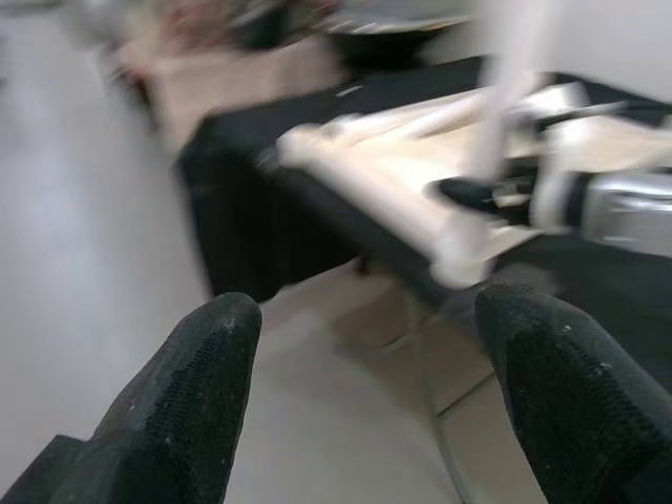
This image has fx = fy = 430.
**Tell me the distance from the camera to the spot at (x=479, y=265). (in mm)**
469 millimeters

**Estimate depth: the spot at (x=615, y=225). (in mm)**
326 millimeters

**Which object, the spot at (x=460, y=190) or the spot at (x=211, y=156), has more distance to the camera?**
The spot at (x=211, y=156)

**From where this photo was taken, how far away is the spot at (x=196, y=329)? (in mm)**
80 millimeters

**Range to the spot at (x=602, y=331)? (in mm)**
73 millimeters

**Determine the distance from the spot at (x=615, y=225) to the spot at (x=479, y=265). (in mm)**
159 millimeters

